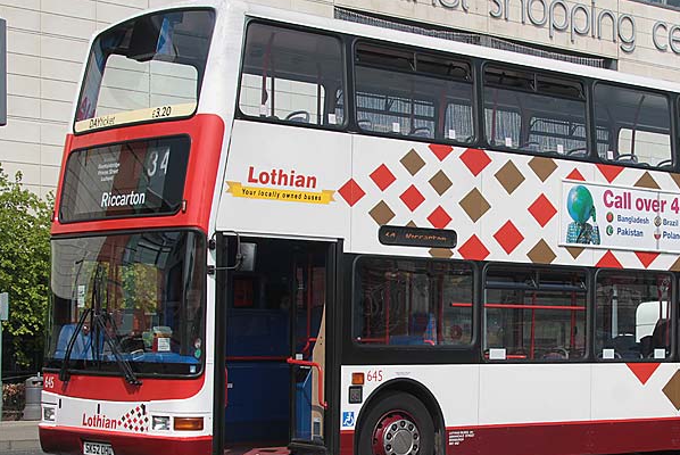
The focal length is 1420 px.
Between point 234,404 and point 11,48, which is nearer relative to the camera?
point 234,404

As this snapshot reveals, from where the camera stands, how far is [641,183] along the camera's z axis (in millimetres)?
17278

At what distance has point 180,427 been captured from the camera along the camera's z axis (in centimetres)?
1301

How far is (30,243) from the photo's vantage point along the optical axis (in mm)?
31773

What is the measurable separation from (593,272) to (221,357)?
5498 millimetres

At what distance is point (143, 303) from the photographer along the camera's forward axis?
1364 cm

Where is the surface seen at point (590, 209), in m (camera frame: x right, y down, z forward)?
(2.98, -0.21, 16.74)

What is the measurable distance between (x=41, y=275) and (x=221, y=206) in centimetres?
1926

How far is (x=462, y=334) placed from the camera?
50.8 feet

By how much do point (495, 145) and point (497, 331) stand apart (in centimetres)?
210

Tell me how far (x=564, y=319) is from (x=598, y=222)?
4.15ft

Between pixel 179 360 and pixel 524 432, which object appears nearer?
pixel 179 360

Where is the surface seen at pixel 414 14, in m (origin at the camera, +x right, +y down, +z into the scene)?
(2.14, -6.10, 40.70)

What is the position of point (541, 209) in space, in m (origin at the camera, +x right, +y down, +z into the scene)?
(2.33, -0.21, 16.28)

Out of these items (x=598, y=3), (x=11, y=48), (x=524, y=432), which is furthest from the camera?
(x=598, y=3)

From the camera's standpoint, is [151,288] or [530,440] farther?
[530,440]

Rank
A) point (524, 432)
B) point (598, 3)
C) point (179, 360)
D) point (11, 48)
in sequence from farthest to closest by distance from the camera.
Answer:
point (598, 3) → point (11, 48) → point (524, 432) → point (179, 360)

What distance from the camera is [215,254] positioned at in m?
13.4

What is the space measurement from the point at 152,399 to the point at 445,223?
393 cm

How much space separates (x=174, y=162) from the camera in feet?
44.5

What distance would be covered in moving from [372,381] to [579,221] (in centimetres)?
363

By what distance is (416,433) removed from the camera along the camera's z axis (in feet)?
49.3

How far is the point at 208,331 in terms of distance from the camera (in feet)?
43.4
